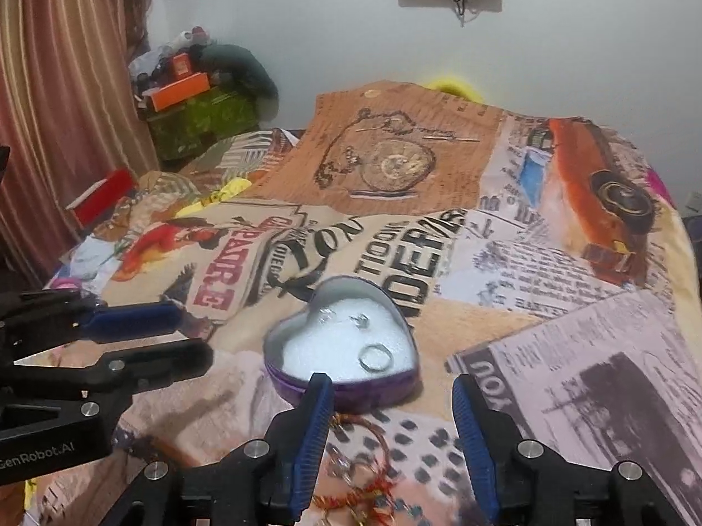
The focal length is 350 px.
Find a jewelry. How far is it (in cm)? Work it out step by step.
Position in the image: (376, 357)
Edges: (357, 358), (393, 358)
Size in the image = 393 - 357 = 36 px
True size ≈ 2.3 cm
Depth = focal length × true size / size in the image = 350 × 2.3 / 36 = 22.4 cm
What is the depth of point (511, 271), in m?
0.297
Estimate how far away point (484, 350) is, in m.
0.247
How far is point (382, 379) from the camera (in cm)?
20.0
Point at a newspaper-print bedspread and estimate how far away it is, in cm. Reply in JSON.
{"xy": [525, 246], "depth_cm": 32.9}
